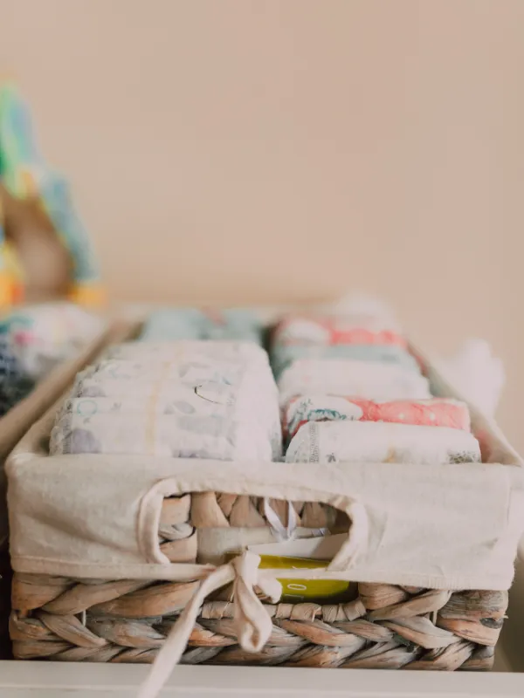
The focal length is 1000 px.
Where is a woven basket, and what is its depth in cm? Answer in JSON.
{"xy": [293, 632], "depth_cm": 50.4}
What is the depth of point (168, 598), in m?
0.491
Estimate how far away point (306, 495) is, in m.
0.479
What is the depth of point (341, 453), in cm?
52.4
